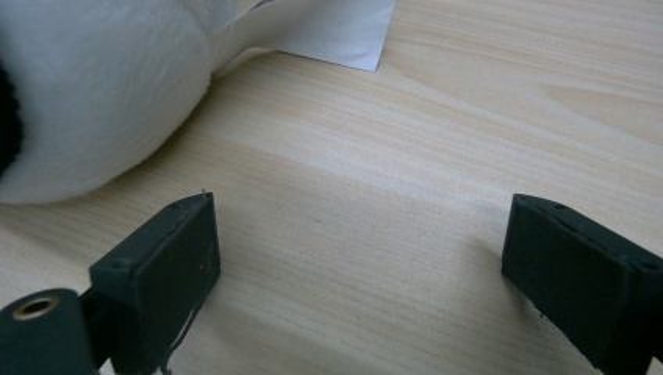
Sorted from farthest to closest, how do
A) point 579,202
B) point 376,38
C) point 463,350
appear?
1. point 376,38
2. point 579,202
3. point 463,350

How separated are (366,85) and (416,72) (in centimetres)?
2.2

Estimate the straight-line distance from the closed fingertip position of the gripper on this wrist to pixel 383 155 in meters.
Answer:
0.021

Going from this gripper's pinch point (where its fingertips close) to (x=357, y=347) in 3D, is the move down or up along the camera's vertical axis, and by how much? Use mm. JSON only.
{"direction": "down", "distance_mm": 36}

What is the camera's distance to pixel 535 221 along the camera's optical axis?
76 millimetres

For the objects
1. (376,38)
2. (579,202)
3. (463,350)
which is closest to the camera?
(463,350)

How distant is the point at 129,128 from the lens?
0.290 feet

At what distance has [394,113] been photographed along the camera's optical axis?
12.9 centimetres

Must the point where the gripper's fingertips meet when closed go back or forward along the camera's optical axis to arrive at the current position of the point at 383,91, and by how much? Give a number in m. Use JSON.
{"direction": "forward", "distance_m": 0.021}

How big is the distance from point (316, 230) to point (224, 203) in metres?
0.032

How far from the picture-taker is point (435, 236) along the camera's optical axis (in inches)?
4.12

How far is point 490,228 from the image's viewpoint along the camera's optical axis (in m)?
0.106

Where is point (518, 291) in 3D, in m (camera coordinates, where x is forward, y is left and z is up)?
(0.097, -0.054, -0.030)

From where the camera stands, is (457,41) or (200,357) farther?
(457,41)

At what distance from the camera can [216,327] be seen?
0.093m

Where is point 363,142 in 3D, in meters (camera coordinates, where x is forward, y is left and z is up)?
(0.122, -0.012, 0.016)

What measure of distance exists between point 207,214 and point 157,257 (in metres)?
0.021

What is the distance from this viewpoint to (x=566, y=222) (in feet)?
0.229

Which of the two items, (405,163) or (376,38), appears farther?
(376,38)

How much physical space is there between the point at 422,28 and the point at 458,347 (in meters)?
0.129

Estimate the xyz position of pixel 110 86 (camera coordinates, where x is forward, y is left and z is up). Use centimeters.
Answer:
(7.8, 5.1, 2.3)

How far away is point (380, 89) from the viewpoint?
5.28 inches

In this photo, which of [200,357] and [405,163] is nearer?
[200,357]

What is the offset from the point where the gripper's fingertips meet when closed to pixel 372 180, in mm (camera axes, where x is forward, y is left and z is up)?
(2, -5, 9)

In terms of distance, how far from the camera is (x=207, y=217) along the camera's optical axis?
0.080m

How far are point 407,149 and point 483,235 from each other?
0.125 feet
